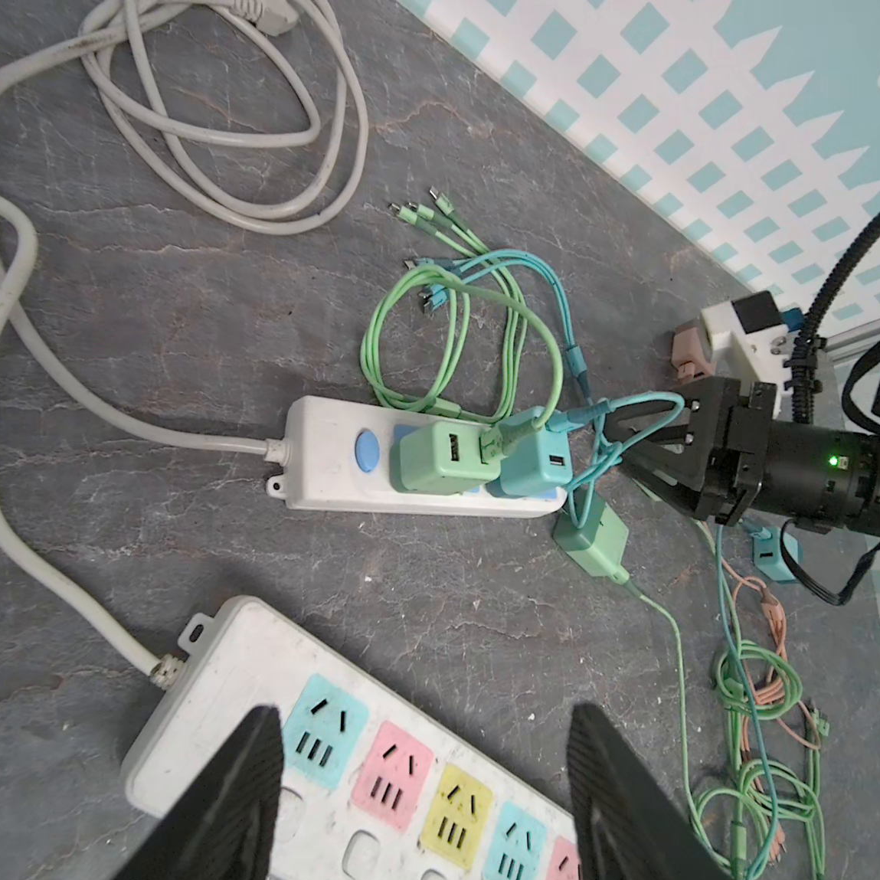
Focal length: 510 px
(1) tool tip to the small power strip at pixel x=413, y=831, distance please
No need to be exact. Write numbers in words.
Solution: Eighteen centimetres
(2) Q: lateral offset of the teal plug at pixel x=536, y=467 from the end effector's fingertips. No need to be exact. Write numbers in words.
Solution: Right seven centimetres
(3) quick check: the round blue switch left or right of the tool tip
Solution: Left
(4) Need depth of the teal plug at pixel x=536, y=467 from the camera. No need to be exact. Write numbers in words.
Solution: Twenty-eight centimetres
